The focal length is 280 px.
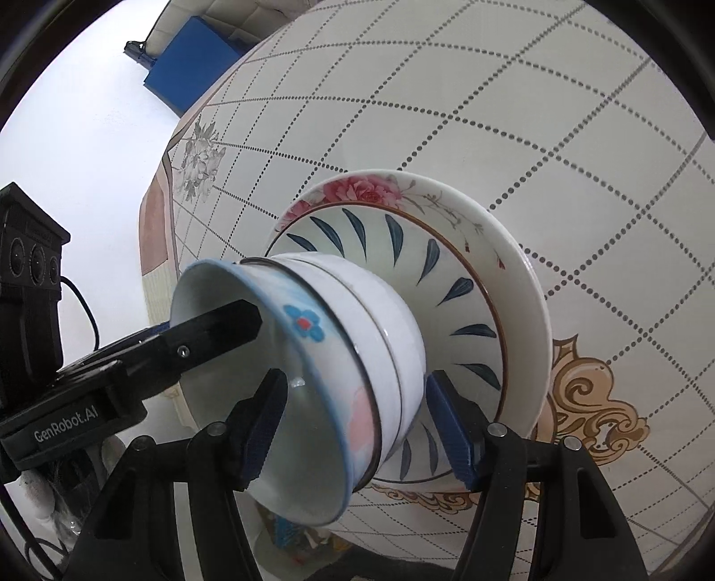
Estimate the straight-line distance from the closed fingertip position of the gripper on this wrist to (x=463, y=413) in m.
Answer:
0.059

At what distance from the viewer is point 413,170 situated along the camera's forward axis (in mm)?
151

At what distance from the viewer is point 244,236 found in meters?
0.275

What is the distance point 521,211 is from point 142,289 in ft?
2.791

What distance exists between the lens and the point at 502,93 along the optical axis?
104 mm

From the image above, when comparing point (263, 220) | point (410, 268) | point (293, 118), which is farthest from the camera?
point (263, 220)

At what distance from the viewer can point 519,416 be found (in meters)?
0.109

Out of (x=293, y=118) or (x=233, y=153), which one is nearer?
(x=293, y=118)

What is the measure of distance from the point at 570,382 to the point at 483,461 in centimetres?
10.3

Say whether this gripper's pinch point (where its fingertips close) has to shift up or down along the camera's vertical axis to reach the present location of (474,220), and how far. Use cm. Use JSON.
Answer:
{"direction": "up", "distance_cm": 7.2}

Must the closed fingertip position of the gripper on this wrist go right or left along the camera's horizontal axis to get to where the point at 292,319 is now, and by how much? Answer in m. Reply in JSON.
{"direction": "left", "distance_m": 0.018}

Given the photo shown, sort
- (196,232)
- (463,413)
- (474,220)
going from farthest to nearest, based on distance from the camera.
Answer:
(196,232)
(474,220)
(463,413)

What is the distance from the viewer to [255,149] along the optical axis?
237 mm

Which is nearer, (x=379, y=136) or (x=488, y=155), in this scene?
(x=488, y=155)

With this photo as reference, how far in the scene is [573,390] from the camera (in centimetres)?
11.7

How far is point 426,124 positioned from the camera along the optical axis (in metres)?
0.138

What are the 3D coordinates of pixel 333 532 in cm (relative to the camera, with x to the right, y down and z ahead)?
(-3.6, 36.5, 32.7)

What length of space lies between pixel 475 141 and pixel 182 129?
506 mm

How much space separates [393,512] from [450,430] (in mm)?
236

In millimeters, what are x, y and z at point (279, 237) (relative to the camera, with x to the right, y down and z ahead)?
(-50, -43, 173)

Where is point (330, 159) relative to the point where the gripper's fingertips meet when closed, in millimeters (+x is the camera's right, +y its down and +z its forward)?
(-20, -144, 57)

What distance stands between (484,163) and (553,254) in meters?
0.061

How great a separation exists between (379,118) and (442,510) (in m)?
0.322

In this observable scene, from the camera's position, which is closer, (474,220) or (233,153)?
(474,220)

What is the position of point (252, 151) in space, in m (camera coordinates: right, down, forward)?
(-0.107, -0.158, 0.241)

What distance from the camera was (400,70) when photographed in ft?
0.440

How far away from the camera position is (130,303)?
58.4 cm
